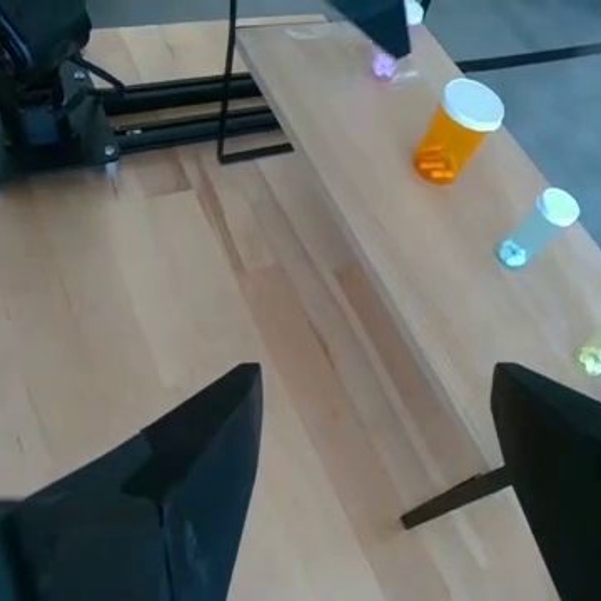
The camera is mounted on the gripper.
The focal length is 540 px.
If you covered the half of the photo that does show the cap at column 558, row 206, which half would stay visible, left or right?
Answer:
left
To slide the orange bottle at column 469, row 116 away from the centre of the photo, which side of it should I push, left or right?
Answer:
left
